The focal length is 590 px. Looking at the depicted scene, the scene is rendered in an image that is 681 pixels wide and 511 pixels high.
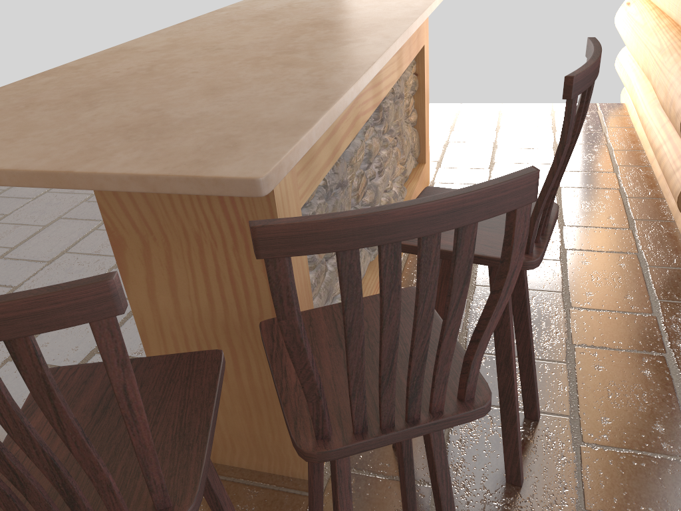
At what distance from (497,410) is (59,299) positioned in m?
1.87

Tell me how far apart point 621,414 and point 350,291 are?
174 centimetres

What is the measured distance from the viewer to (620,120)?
4.83 m

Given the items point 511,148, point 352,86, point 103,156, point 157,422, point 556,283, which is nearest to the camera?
point 157,422

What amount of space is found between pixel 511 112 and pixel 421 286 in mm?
4823

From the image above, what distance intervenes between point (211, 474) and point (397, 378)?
51 cm

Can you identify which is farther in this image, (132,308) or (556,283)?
(556,283)

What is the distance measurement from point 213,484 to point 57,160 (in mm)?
786

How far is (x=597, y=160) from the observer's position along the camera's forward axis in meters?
4.17

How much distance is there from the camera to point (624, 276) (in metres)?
2.89

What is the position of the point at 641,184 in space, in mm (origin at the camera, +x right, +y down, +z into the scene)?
(1921, -452, 3764)

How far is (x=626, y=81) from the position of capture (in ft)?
15.5

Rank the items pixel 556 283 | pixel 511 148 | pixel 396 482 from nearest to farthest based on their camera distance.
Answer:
pixel 396 482, pixel 556 283, pixel 511 148

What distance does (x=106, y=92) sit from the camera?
172 centimetres

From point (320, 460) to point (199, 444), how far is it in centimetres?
22

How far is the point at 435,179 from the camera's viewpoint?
13.5ft

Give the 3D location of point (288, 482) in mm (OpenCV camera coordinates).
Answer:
(-177, 769, 2002)

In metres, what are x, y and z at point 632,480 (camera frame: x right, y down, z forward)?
(0.94, 0.72, 1.89)

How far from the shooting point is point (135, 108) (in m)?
1.53

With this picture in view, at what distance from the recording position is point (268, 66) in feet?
6.04

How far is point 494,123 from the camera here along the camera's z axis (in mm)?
5027

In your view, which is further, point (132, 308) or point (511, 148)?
point (511, 148)

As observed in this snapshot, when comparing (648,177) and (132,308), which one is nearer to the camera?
(132,308)
